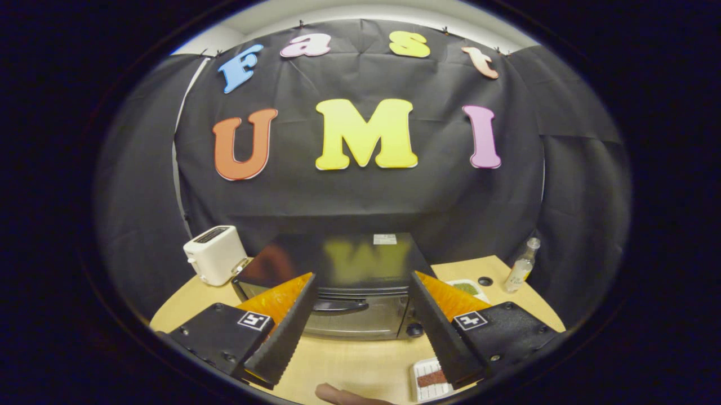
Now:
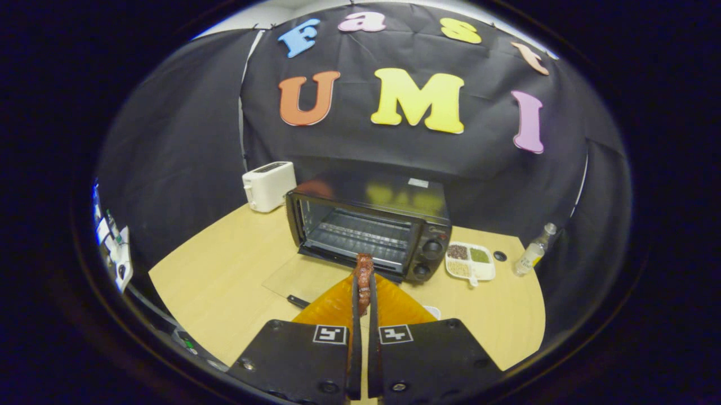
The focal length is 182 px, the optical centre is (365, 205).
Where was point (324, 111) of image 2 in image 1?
[262, 160]
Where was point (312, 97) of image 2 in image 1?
[249, 143]
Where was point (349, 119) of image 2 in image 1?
[292, 167]
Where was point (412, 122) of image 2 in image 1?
[362, 163]
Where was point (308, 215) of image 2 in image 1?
hidden
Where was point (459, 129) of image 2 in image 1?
[413, 162]
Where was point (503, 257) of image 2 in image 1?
[489, 281]
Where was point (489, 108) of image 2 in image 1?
[441, 130]
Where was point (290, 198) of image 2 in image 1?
[243, 288]
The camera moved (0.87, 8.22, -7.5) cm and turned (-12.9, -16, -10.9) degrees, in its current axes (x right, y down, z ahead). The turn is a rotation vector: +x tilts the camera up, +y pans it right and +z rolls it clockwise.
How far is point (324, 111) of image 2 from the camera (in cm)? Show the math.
In image 1: (262, 160)
Lens distortion: too large to triangulate
Depth ≈ 66.6 cm
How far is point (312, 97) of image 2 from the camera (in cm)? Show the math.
In image 1: (249, 143)
Lens distortion: too large to triangulate
Depth ≈ 64.5 cm
